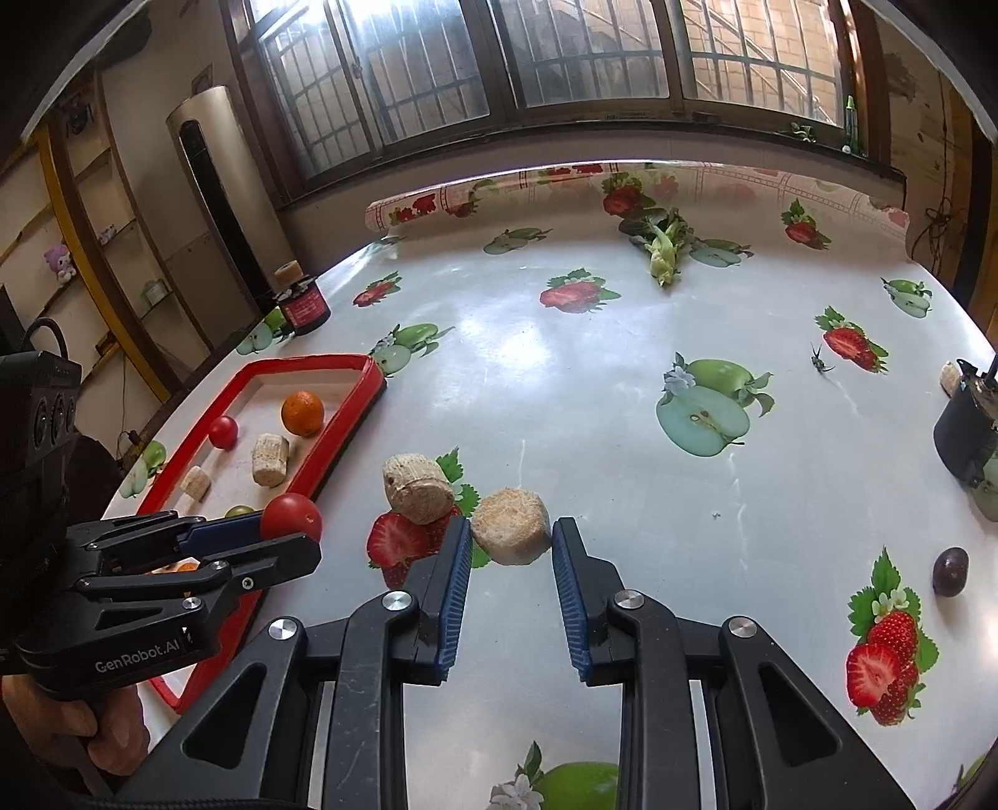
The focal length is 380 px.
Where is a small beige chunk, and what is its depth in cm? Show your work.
Location: (511, 527)
Edges: (507, 488), (513, 564)
Size in the image = √((513 - 507)² + (564 - 488)²) = 76 px
Actual size ≈ 2.5 cm
Distance from the camera = focal length × actual size / size in the image = 380 × 2.5 / 76 = 12.5 cm
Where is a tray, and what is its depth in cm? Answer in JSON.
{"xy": [268, 378], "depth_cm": 35.5}
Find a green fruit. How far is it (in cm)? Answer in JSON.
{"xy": [702, 420], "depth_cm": 21.4}
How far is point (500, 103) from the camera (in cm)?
104.5
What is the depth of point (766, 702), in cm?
4.2
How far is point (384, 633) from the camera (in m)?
0.066
